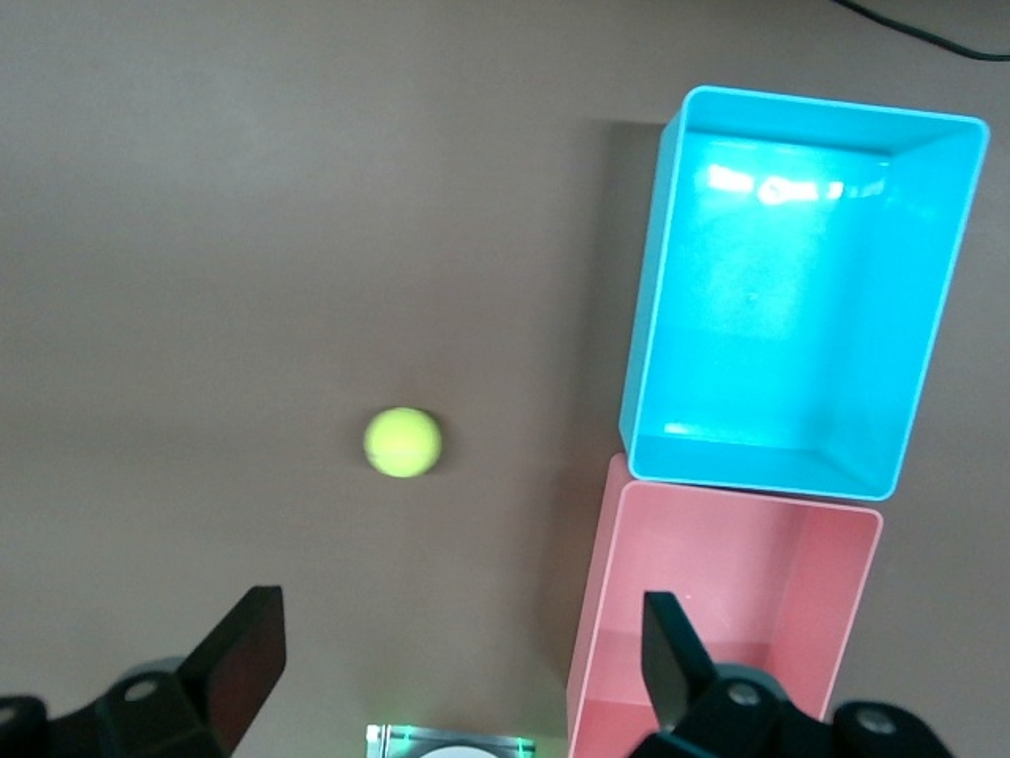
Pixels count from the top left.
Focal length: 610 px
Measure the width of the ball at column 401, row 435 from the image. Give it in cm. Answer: It's about 7.6 cm across.
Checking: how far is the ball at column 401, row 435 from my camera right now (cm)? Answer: The depth is 58.4 cm.
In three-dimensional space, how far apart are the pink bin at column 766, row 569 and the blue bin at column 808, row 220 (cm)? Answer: Estimated: 36.8 cm.
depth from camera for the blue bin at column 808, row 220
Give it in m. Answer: Estimated at 0.582 m.
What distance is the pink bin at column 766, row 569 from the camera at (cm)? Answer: That's 66.2 cm.
